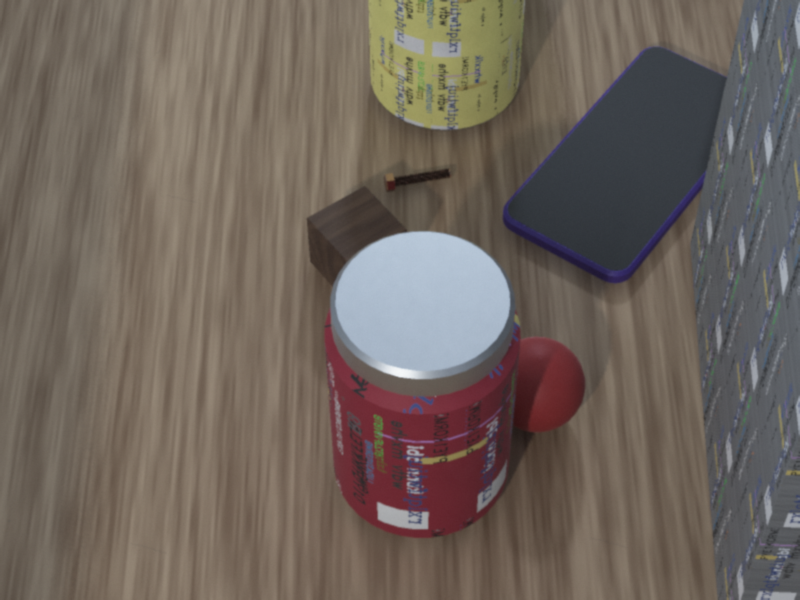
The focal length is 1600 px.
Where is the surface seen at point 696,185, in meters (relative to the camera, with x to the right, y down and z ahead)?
(0.139, -0.054, 0.751)

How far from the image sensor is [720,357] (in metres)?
0.644

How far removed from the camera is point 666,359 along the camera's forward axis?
0.700 m

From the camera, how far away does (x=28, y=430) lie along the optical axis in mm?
680

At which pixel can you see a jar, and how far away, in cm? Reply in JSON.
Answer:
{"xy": [422, 382], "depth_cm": 55.8}

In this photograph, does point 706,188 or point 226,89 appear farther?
point 226,89

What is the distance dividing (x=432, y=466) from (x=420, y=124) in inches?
9.14

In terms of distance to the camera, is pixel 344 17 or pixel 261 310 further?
pixel 344 17

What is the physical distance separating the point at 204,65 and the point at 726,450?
34.4 centimetres

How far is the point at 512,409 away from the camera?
61.3 cm

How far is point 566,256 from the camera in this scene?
2.393 ft

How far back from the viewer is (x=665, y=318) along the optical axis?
2.342ft

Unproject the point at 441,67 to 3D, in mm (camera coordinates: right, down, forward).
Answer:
(19, -108, 744)

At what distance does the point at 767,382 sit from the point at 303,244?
0.865 feet

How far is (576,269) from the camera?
73.1 centimetres

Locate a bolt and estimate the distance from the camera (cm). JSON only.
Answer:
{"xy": [414, 178], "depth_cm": 75.7}

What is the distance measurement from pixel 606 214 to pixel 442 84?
98 mm

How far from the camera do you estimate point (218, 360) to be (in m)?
0.701
